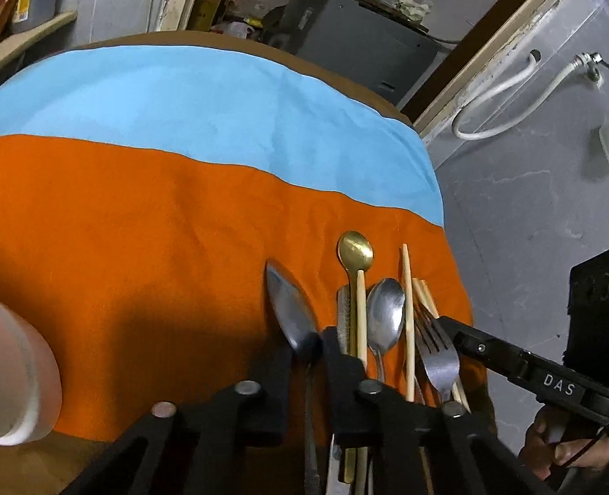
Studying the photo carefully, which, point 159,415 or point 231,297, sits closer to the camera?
point 159,415

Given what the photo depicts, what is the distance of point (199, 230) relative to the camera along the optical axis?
0.427 ft

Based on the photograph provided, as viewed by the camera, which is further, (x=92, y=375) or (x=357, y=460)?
(x=357, y=460)

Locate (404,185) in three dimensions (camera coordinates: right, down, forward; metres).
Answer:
(0.093, -0.059, 0.240)

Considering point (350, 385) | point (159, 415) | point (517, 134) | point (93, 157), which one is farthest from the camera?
point (517, 134)

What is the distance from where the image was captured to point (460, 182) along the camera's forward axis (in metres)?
0.71

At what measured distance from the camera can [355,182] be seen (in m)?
0.20

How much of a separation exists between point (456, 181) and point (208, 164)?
0.79m

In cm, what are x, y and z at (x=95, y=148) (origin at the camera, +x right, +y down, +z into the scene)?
(-12.1, -6.0, 11.7)

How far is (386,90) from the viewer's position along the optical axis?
0.95m

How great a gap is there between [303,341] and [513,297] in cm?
65.8

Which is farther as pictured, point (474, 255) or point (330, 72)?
point (474, 255)

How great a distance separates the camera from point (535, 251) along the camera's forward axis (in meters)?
0.47

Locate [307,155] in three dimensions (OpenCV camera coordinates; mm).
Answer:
(2, -67, 193)

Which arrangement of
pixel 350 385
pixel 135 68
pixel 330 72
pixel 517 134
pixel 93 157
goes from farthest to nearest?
pixel 517 134, pixel 330 72, pixel 135 68, pixel 93 157, pixel 350 385

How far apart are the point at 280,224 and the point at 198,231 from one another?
4.8 cm

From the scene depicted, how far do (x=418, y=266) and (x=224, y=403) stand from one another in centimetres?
17.3

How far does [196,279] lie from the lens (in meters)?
0.12

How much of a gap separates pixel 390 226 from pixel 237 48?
0.23 m

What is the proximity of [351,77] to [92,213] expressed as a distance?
3.403ft

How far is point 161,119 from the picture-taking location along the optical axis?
147 millimetres

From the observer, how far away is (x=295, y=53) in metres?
0.79

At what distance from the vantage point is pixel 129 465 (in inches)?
1.69
